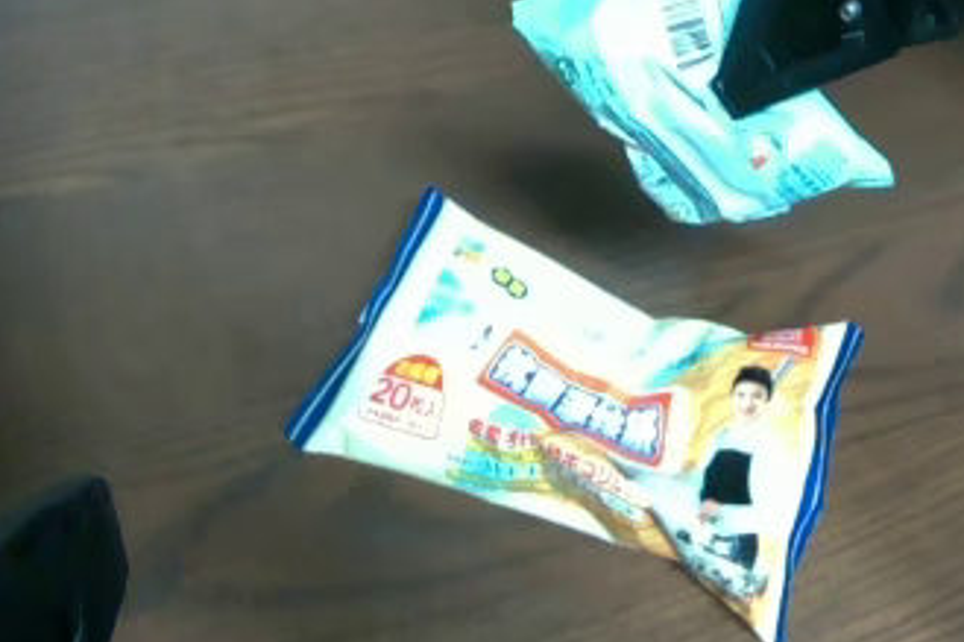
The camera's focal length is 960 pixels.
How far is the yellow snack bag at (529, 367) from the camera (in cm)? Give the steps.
Real size ≈ 21.8 cm
Endpoints: (371, 302), (821, 488)
Apparent size = √((821 − 371)² + (488 − 302)²) = 487 px
Distance = focal length × real size / apparent size = 960 × 21.8 / 487 = 43.0 cm
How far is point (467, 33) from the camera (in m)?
0.585
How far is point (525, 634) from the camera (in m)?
0.373
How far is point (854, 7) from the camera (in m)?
0.320
